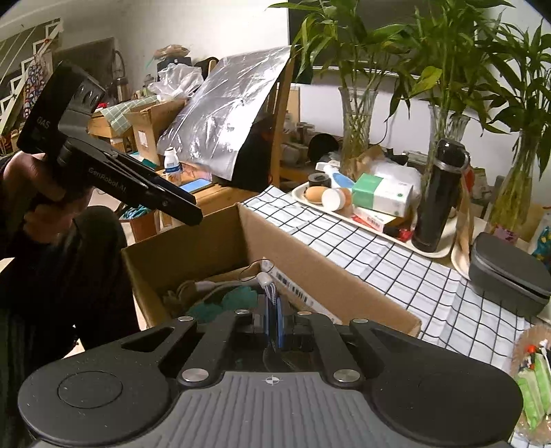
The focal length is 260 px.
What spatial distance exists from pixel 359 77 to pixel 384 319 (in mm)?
649

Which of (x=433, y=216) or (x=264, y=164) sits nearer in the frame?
(x=433, y=216)

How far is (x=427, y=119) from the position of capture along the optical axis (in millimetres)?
900

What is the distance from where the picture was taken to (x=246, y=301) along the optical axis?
0.286 m

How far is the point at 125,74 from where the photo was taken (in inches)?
102.07

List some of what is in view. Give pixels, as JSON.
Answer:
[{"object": "thin blue-and-white strip", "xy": [271, 291]}, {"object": "green packets", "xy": [532, 389]}]

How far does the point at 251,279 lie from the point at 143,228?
0.938 m

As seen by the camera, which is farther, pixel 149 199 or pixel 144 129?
pixel 144 129

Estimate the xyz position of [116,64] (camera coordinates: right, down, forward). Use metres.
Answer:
(-2.301, -2.578, 2.604)

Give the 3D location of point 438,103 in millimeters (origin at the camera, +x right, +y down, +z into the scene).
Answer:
(391, -323, 455)

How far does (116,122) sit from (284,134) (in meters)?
0.988

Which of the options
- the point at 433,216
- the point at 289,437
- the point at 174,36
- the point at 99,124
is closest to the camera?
the point at 289,437

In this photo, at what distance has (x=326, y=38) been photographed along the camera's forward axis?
1.652 ft

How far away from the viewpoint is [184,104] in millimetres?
996

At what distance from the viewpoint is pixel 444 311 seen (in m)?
0.365

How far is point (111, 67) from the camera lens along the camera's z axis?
8.580ft

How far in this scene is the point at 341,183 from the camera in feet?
2.211

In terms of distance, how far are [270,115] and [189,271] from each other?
73.1cm
